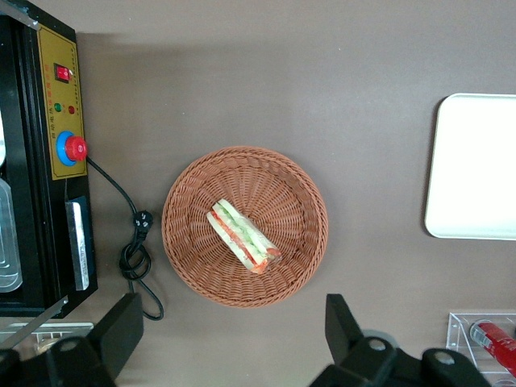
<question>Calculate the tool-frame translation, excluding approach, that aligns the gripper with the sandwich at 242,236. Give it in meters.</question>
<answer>Go 0.015 meters left and 0.070 meters down.</answer>
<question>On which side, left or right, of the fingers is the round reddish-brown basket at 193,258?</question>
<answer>It's left for the round reddish-brown basket at 193,258.</answer>
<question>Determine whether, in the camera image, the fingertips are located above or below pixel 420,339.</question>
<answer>The fingertips appear above pixel 420,339 in the camera image.</answer>
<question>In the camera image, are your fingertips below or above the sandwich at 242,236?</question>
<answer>In the camera image, the fingertips are below the sandwich at 242,236.</answer>
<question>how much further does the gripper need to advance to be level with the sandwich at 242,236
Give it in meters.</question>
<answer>Approximately 0.345 meters.</answer>
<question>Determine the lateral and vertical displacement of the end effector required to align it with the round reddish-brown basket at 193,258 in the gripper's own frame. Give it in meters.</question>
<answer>You'd move 0.111 meters left and 0.133 meters down.</answer>
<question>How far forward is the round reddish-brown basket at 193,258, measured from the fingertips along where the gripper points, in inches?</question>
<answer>16.3 inches more.</answer>
